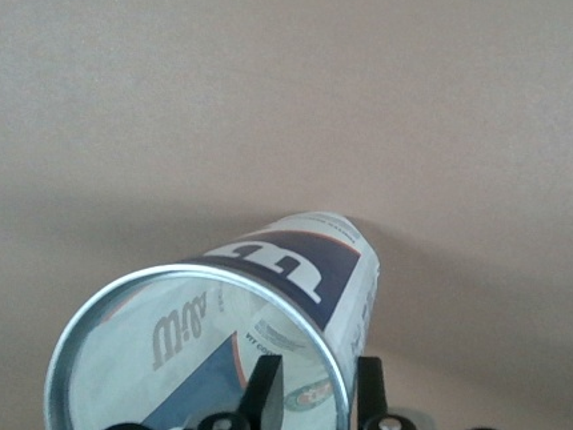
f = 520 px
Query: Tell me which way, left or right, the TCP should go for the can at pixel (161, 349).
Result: left
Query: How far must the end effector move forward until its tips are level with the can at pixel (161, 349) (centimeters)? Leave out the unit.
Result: 1.5
